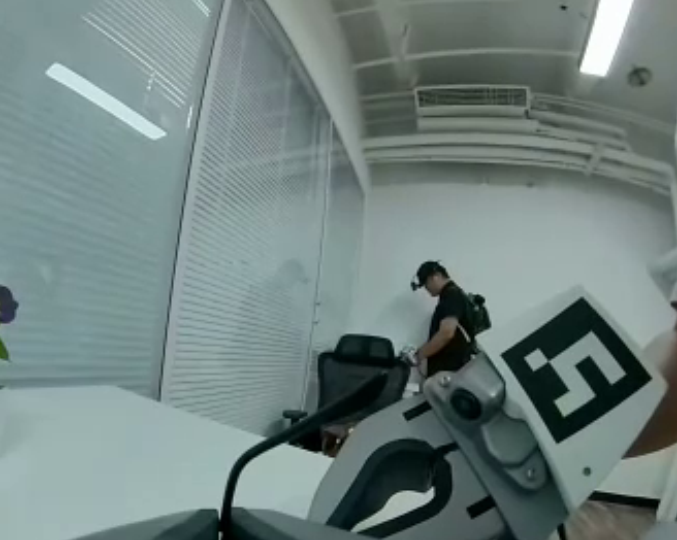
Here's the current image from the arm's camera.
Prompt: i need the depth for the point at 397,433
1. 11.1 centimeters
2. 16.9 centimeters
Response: 2.

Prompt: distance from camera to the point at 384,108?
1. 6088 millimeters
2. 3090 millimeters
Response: 2.

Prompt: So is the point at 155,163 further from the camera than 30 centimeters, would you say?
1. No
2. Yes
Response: 2.

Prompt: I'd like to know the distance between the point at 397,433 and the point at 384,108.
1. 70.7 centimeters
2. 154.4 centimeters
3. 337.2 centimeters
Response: 3.

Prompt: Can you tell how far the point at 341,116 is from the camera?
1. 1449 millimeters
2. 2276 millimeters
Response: 2.

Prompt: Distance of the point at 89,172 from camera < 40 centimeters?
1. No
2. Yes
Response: 1.

